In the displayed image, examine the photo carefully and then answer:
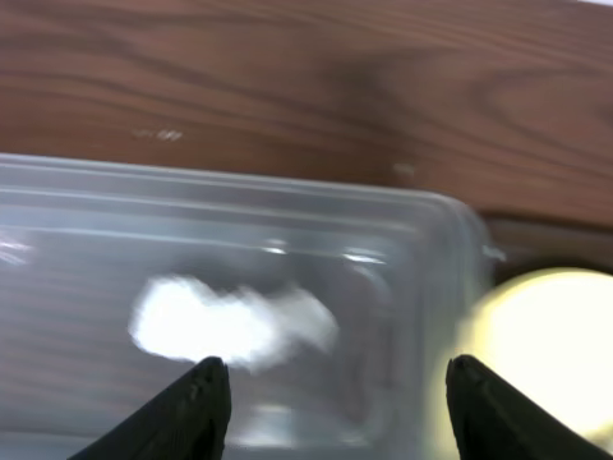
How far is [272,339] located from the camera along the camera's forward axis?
241 millimetres

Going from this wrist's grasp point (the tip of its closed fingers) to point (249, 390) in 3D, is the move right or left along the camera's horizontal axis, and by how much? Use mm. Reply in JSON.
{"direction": "left", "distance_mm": 37}

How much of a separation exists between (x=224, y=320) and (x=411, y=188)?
0.477ft

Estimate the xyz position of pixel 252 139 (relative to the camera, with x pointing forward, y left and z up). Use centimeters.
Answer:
(28.3, 3.6, 6.1)

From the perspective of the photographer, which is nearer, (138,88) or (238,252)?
(238,252)

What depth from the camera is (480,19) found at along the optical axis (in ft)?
1.010

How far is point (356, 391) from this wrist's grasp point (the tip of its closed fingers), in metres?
0.152

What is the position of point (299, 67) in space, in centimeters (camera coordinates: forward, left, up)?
(29.8, 0.5, 11.7)

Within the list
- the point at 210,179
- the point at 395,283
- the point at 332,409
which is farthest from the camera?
the point at 210,179

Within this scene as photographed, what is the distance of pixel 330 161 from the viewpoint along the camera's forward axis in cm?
27.9

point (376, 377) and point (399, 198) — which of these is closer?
point (376, 377)

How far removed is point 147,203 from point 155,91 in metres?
0.083

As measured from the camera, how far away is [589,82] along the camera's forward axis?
0.294 m

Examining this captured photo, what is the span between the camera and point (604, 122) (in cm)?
28.6

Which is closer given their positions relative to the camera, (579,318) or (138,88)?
(579,318)

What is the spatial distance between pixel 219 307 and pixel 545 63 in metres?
0.292

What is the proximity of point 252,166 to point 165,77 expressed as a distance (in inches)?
3.62

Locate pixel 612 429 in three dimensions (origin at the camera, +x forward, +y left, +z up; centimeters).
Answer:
(23.3, -18.2, -11.9)

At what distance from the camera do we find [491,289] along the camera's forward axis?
25.6cm

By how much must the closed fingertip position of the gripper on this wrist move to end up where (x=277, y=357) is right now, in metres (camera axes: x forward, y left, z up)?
(0.143, 0.022, -0.038)

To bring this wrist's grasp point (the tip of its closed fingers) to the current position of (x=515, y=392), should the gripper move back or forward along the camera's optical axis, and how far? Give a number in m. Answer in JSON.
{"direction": "back", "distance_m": 0.024}

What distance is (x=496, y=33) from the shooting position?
0.305 m

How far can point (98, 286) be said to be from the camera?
25.5cm

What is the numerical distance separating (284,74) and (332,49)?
4.1 centimetres

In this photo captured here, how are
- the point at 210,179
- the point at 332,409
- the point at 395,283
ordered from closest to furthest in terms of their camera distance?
the point at 332,409 → the point at 395,283 → the point at 210,179

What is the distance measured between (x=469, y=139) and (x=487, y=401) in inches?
9.73

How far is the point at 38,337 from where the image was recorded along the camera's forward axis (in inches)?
9.76
